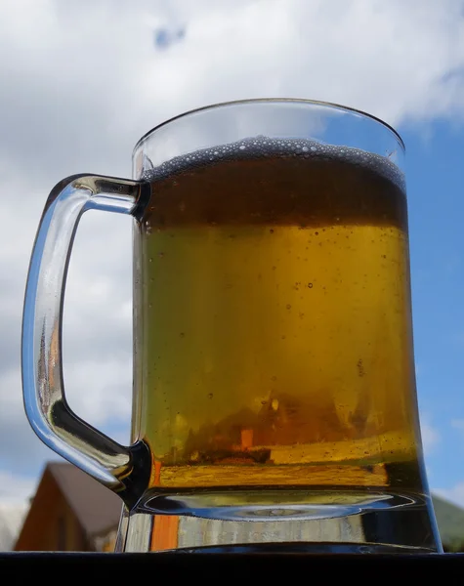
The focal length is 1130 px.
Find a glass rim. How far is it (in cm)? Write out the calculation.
Pixel: (274, 102)
Edge pixels: (136, 143), (390, 125)
Span in pixels = √((390 − 136)² + (143 − 125)²) = 255 px
Real span ≈ 8.7 cm
Depth = focal length × real span / span in pixels = 1130 × 8.7 / 255 = 38.6 cm
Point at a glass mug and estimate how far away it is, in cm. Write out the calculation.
Pixel: (253, 334)
Edge pixels: (233, 104), (269, 549)
Span in pixels = √((269 − 233)² + (549 − 104)²) = 446 px
Real span ≈ 14.1 cm
Depth = focal length × real span / span in pixels = 1130 × 14.1 / 446 = 35.7 cm
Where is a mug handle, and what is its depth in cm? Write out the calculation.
Pixel: (48, 336)
Edge pixels: (63, 181), (80, 468)
Span in pixels = √((80 − 63)² + (468 − 181)²) = 288 px
Real span ≈ 9.3 cm
Depth = focal length × real span / span in pixels = 1130 × 9.3 / 288 = 36.5 cm
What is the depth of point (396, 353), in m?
0.37
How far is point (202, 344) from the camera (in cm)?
35.5
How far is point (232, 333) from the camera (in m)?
0.35
